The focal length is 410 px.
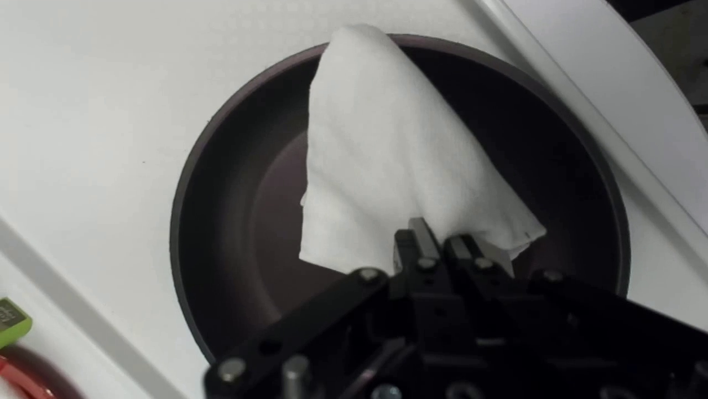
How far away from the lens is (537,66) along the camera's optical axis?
0.929ft

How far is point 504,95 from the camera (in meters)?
0.267

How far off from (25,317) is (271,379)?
0.451 meters

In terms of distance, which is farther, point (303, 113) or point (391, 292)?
point (303, 113)

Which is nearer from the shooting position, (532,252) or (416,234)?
(416,234)

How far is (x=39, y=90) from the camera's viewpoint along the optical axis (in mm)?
344

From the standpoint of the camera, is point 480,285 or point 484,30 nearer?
point 480,285

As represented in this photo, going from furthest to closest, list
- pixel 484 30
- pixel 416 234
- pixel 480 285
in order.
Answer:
pixel 484 30
pixel 416 234
pixel 480 285

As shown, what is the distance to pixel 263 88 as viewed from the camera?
27.4 centimetres

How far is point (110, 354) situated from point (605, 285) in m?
0.416

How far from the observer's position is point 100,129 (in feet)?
1.130

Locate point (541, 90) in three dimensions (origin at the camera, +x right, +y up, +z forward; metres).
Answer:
(0.116, 0.067, 0.250)

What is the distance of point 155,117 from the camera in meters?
0.335

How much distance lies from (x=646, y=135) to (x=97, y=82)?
42.6 cm

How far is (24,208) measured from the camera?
0.371 metres

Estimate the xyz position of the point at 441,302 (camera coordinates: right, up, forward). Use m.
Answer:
(0.022, -0.026, 0.102)

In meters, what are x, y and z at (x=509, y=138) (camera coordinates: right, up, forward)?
(0.111, 0.044, 0.290)

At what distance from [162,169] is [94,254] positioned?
0.112 metres

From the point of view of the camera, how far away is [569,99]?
0.283m

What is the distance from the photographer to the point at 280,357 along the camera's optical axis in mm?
88

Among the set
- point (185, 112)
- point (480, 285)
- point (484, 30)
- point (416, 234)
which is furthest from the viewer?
point (185, 112)

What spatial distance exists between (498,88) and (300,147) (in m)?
0.150

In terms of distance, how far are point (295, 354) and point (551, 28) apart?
29.0 cm
